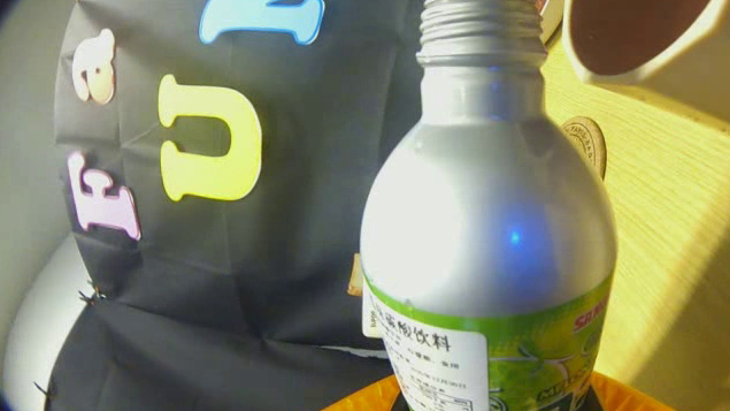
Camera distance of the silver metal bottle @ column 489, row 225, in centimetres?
approximately 6.7 cm

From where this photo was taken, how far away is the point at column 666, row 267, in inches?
approximately 6.4 in

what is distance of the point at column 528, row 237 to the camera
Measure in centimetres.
approximately 6.6 cm

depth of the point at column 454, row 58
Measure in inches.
approximately 2.8 in

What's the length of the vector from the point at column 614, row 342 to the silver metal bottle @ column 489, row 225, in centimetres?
approximately 21.9 cm

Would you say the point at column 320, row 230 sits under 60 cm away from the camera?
no

